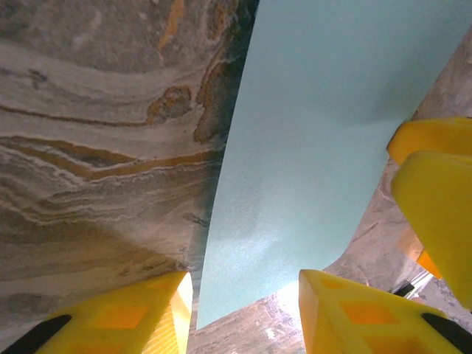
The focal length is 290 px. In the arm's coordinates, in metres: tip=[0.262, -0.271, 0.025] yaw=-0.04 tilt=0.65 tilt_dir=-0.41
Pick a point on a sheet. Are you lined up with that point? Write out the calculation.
Sheet: at (310, 147)
Where the gripper would land if lowered straight down: (225, 262)
Error right in the image ~ 0.034 m
Error up in the image ~ 0.035 m
Image right, in the arm's axes = (cos(yaw), sin(yaw)) = (cos(-0.04), sin(-0.04)) = (0.999, -0.040)
Image up, in the arm's axes = (-sin(yaw), cos(yaw)) = (0.040, 0.999)
Move = error right * image right + error up * image up = 0.034 * (0.999, -0.040) + 0.035 * (0.040, 0.999) = (0.035, 0.034) m
Goal = tip + move = (0.262, -0.271) + (0.035, 0.034) = (0.297, -0.237) m
Length of the move = sqrt(0.035**2 + 0.034**2) = 0.049 m
Lined up (within 0.02 m)? 0.049 >= 0.02, so no
